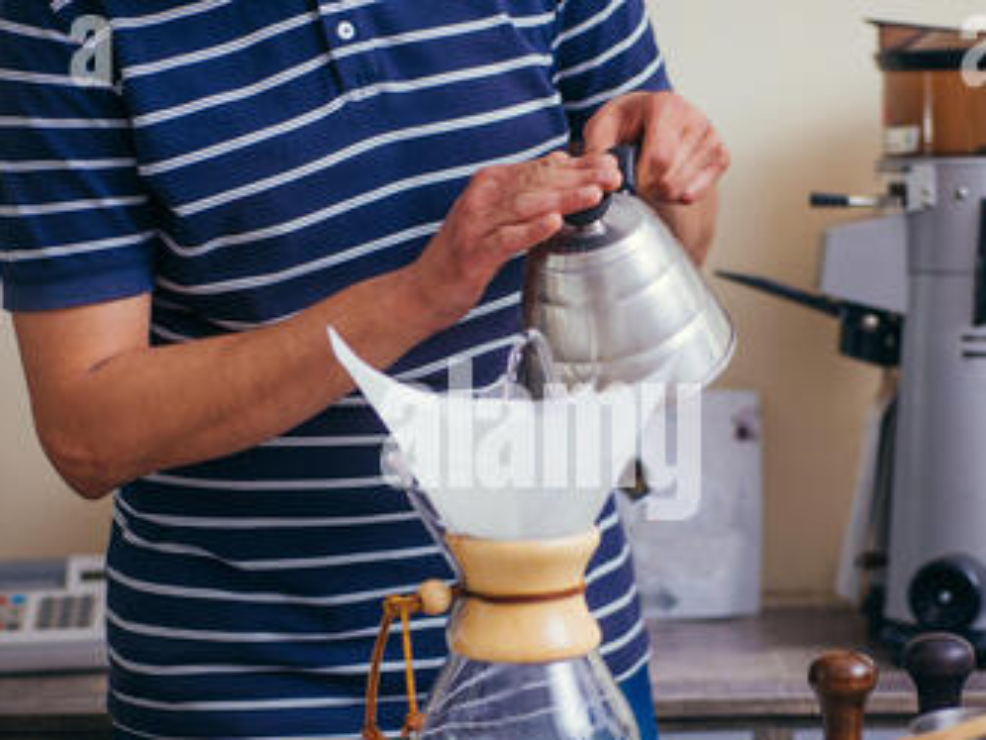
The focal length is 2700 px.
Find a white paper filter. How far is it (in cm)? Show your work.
Location: (509, 450)
Edge pixels: (366, 399), (625, 471)
Apparent span = √((625 − 366)² + (471 − 399)²) = 269 px
Real span ≈ 14.8 cm
Depth = focal length × real span / apparent span = 2700 × 14.8 / 269 = 148.6 cm
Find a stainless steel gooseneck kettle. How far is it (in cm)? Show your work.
Location: (625, 298)
Edge pixels: (565, 221), (699, 381)
Apparent span = √((699 − 565)² + (381 − 221)²) = 209 px
Real span ≈ 12.5 cm
Depth = focal length × real span / apparent span = 2700 × 12.5 / 209 = 161.5 cm
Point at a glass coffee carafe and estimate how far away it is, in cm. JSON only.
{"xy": [506, 622], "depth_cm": 150.3}
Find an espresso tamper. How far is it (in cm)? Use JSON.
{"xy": [841, 729], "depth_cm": 160.9}
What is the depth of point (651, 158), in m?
1.715
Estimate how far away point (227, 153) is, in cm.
178.8
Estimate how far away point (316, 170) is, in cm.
179.8
